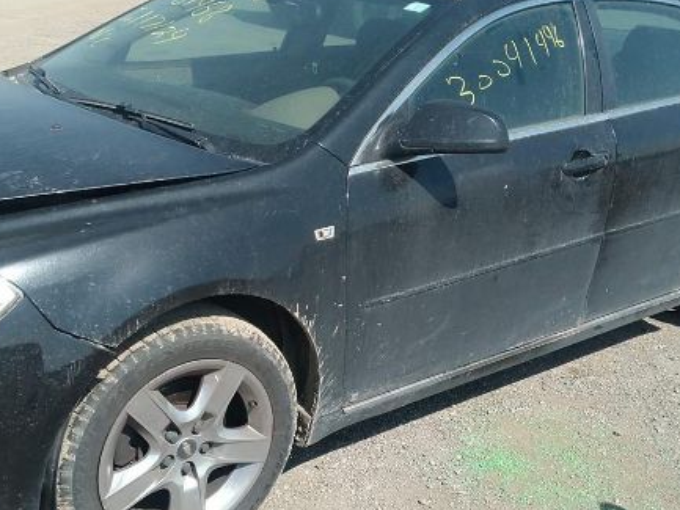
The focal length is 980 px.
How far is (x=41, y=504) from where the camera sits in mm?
2612

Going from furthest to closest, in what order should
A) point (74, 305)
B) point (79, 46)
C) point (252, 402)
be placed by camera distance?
1. point (79, 46)
2. point (252, 402)
3. point (74, 305)

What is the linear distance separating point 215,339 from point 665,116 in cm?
229

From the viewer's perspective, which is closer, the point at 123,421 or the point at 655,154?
the point at 123,421

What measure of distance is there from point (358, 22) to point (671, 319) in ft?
8.52

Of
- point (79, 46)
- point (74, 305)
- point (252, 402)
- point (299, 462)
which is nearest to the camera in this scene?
point (74, 305)

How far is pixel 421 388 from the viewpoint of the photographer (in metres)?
3.47

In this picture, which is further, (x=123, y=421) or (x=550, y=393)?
(x=550, y=393)

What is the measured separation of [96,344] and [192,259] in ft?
1.18

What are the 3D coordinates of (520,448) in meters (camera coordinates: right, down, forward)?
(0.69, 0.74, 3.76)

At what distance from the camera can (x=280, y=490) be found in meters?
3.35

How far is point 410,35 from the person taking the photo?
3.39m

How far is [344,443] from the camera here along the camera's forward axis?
369 cm

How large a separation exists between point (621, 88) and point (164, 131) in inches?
73.8

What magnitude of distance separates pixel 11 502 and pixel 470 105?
188cm

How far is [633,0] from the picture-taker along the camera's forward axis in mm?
4184

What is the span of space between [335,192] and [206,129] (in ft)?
1.68

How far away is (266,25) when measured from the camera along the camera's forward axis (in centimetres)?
383

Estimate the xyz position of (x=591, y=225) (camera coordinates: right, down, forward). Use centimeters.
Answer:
(96, -11, 382)

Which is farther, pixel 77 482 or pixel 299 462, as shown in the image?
pixel 299 462

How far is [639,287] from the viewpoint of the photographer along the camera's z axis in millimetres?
4246

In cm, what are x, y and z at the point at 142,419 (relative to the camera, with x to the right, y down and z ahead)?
(-55, 46, 268)

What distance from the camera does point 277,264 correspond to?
2.86 meters
